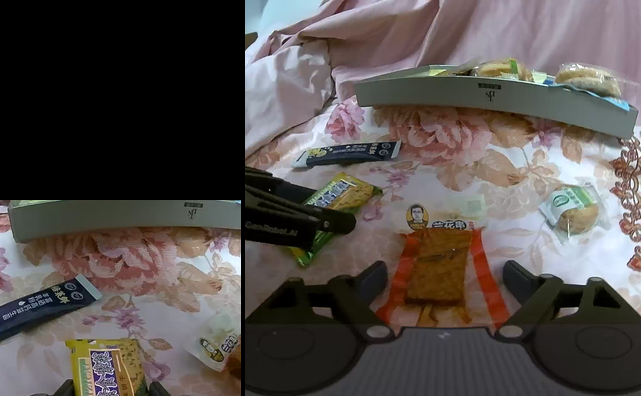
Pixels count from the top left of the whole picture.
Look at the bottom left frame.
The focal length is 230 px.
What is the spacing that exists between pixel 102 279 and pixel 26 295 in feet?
0.268

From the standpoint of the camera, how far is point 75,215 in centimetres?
20.0

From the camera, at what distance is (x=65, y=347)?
0.183m

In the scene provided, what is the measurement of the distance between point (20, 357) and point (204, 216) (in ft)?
0.754

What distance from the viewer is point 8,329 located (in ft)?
0.593

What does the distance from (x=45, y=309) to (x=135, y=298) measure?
89 mm

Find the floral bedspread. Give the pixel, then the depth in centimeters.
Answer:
(141,266), 26.3 centimeters

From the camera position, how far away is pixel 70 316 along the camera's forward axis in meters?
0.209

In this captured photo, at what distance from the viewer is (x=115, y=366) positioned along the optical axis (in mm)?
147

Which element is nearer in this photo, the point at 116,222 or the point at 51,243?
the point at 116,222

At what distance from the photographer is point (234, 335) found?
20.1 cm

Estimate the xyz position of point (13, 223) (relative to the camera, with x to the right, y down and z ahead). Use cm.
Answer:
(-9.5, -7.0, 18.8)

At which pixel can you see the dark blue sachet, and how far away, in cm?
[17,319], 18.8 cm

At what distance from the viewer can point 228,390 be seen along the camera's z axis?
0.155 metres

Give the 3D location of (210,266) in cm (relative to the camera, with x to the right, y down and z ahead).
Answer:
(11.8, -4.4, 28.7)

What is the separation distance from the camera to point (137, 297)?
0.774ft

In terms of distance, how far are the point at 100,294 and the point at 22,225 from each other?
10.1 cm

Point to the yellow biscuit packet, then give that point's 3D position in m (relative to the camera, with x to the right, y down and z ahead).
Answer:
[113,391], at (-0.004, 0.056, 0.133)

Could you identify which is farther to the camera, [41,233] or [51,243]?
[51,243]

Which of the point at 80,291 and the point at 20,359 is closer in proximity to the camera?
the point at 20,359

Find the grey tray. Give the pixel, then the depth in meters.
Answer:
(141,210), 0.214 meters
